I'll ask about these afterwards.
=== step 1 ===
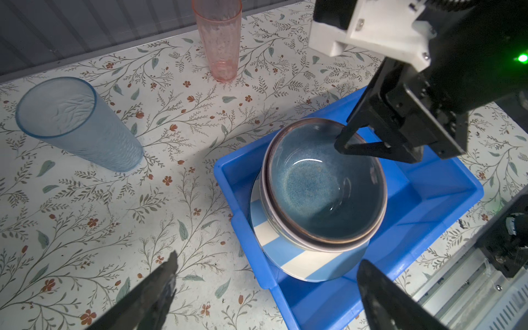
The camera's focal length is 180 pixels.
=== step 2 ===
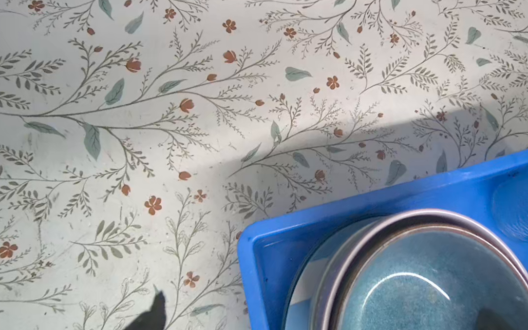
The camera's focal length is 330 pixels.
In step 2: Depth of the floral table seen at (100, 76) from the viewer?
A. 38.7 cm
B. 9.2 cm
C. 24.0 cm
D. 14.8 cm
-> A.
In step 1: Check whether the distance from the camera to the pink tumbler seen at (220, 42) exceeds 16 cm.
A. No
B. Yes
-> B.
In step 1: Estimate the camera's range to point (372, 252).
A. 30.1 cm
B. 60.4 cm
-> A.
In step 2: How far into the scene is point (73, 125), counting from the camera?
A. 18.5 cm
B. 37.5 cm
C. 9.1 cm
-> B.
